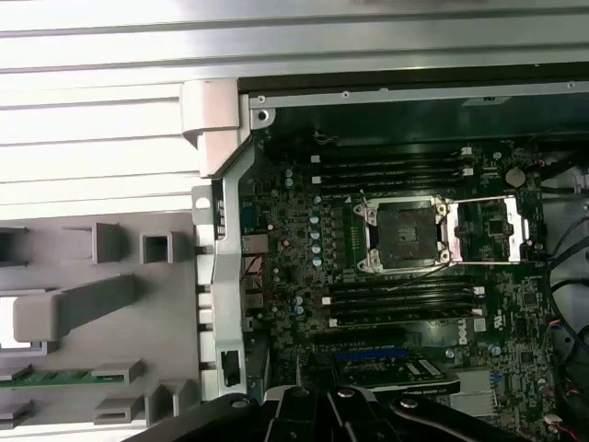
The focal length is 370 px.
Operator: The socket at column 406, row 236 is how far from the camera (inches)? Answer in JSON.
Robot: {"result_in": 14.2}
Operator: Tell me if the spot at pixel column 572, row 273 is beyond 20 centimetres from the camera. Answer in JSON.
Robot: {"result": true}
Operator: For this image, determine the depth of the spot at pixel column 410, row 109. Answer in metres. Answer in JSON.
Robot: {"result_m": 0.239}
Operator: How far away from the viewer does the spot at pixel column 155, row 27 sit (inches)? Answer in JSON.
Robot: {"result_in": 15.2}
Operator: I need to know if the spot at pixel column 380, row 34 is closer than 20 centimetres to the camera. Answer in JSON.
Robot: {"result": false}
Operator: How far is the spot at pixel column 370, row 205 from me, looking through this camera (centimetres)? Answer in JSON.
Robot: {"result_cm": 35.9}
